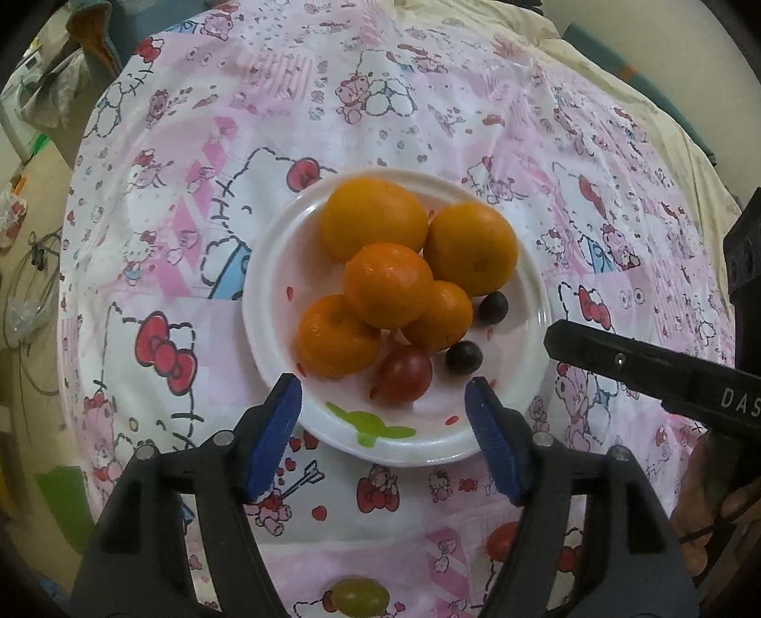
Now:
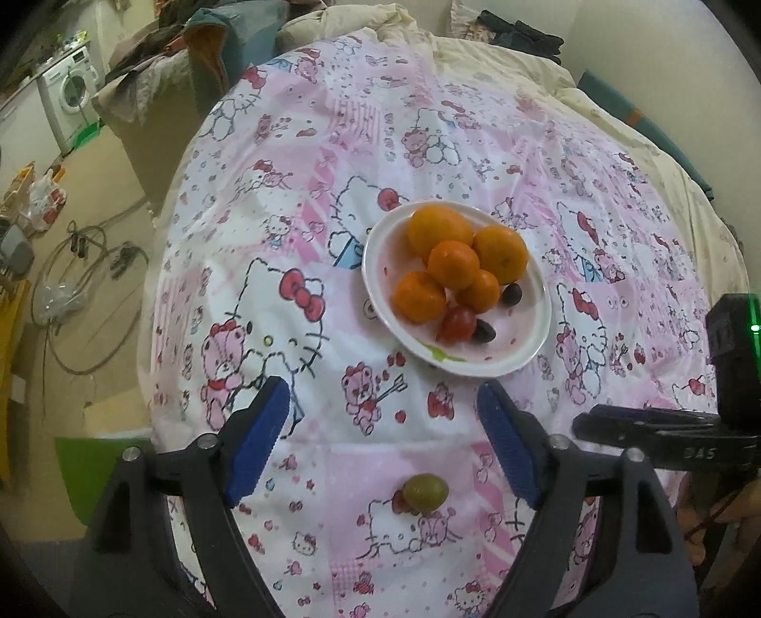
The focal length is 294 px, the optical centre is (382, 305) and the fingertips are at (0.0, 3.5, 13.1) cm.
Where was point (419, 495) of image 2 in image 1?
[352, 602]
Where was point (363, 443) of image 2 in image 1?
[273, 544]
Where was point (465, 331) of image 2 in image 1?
[413, 386]
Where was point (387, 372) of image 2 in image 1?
[292, 459]
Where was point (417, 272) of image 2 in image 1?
[333, 297]
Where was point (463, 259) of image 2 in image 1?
[396, 279]
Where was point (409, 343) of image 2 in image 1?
[316, 423]
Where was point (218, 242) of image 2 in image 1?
[87, 278]
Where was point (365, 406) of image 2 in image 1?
[268, 505]
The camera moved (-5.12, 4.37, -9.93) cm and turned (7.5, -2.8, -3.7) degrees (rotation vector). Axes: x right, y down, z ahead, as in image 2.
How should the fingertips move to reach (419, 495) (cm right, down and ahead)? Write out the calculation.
Same point in image 1: (352, 602)
Lens distortion: too large to triangulate
Depth by eye ≈ 17.1 cm
Right of the camera ≈ 2.5 cm
Down from the camera ≈ 13.2 cm
From the fingertips = (right, down, depth) − fingertips = (2.5, 13.2, 17.1) − (0.0, 3.5, 13.1) = (2.5, 9.7, 4.0) cm
Between the fingers? no
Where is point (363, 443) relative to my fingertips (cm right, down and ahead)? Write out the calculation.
Same point in image 1: (273, 544)
Lens distortion: too large to triangulate
Depth by eye ≈ 20.0 cm
Right of the camera ≈ -1.4 cm
Down from the camera ≈ 10.3 cm
From the fingertips = (right, down, depth) − fingertips = (-1.4, 10.3, 20.0) − (0.0, 3.5, 13.1) = (-1.4, 6.8, 6.9) cm
Between the fingers? no
